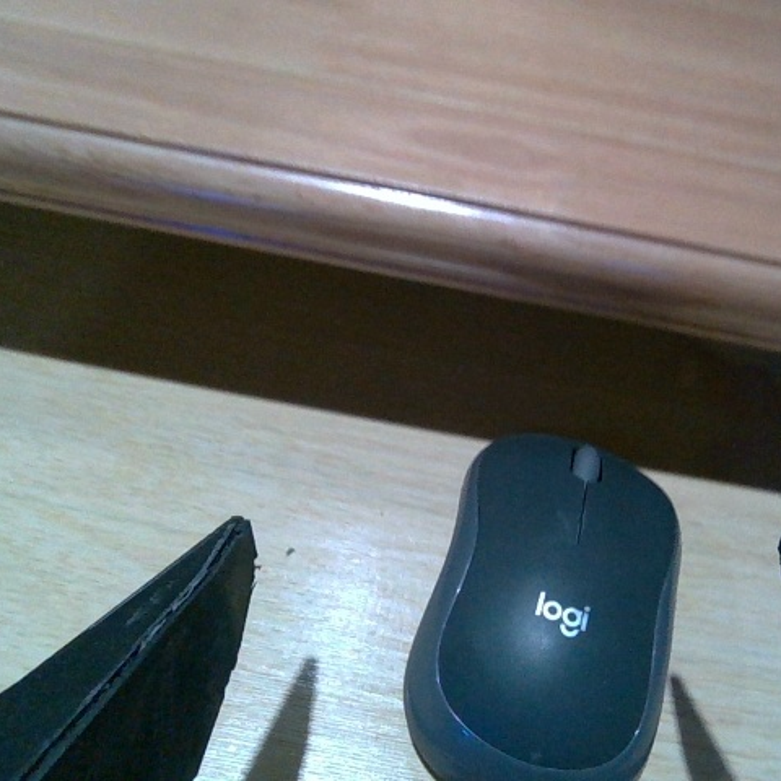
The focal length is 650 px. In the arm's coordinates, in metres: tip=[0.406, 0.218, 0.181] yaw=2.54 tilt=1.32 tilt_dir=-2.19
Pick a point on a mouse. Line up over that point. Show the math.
Mouse: pixel (549, 625)
Where the gripper would land: (474, 661)
Offset right in the picture ≈ 0.016 m
Offset up in the picture ≈ 0.007 m
Picture right, in the arm's axes = (cos(yaw), sin(yaw)) = (cos(2.54), sin(2.54)) = (-0.824, 0.566)
Picture up, in the arm's axes = (-sin(yaw), cos(yaw)) = (-0.566, -0.824)
Move = offset right · picture right + offset up · picture up = 0.016 · (-0.824, 0.566) + 0.007 · (-0.566, -0.824) = (-0.017, 0.003) m
Goal = tip + move = (0.406, 0.218) + (-0.017, 0.003) = (0.389, 0.221) m
Length of the move = √((-0.017)² + 0.003²) = 0.017 m
Already lined up (within 0.02 m)? 0.017 < 0.02, so yes
